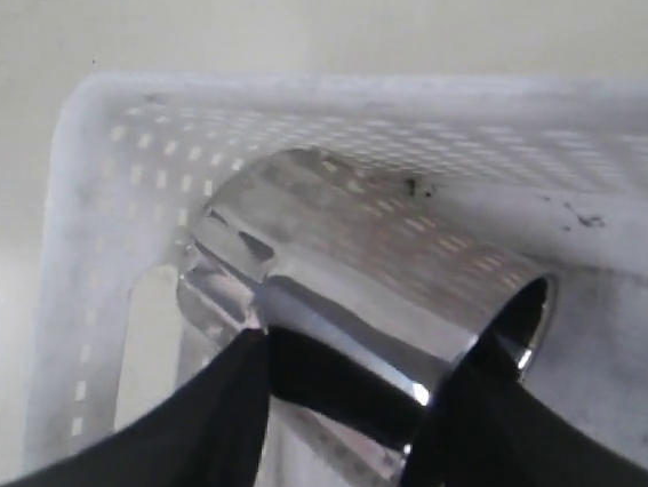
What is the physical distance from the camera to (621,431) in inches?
5.38

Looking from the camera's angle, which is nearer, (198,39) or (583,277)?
(583,277)

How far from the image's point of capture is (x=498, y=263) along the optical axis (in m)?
0.115

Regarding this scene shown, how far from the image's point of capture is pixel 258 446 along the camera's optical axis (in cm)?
10.9

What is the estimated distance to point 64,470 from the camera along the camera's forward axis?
66 millimetres

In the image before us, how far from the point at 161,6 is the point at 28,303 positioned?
0.585 ft

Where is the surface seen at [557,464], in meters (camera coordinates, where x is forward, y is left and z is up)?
(0.069, -0.028, -0.027)

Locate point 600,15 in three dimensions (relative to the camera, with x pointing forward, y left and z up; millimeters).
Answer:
(140, -70, 57)

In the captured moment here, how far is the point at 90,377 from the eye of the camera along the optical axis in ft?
0.485

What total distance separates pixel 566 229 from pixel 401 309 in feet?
0.200

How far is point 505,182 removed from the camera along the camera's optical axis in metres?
0.149

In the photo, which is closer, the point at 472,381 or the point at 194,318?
the point at 472,381

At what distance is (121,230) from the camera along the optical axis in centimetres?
14.4

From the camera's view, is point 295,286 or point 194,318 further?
point 194,318

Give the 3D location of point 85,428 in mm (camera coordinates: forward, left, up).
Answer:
(150, 62, -48)

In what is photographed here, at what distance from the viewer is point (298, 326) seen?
117mm

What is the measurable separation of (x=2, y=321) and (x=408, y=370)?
0.306 meters

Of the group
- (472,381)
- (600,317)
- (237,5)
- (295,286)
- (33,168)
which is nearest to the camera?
(472,381)

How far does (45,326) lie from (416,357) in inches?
3.47

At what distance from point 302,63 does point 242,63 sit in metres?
0.030

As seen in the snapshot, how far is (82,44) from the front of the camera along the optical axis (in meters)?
0.285

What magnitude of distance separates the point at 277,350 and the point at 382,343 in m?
0.025

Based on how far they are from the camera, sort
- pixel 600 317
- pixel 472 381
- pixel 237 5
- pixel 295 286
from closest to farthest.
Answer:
pixel 472 381
pixel 295 286
pixel 600 317
pixel 237 5
